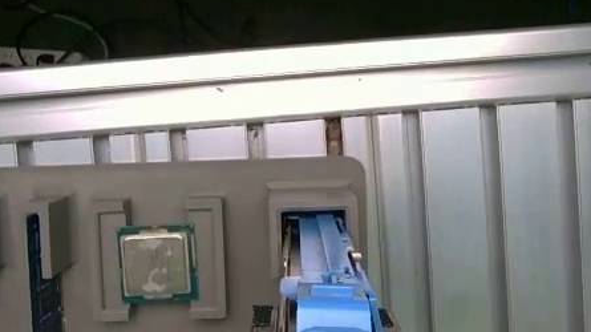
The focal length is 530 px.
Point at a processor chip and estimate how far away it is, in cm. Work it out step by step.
Position in the image: (157, 255)
Edge pixels: (121, 265), (193, 261)
Span in pixels = sqrt((193 - 121)**2 + (265 - 261)**2) = 72 px
Actual span ~ 3.5 cm
Distance = focal length * actual span / span in pixels = 530 * 3.5 / 72 = 25.8 cm
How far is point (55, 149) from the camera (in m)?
0.271
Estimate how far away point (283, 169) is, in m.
0.263
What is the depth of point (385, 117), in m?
0.271
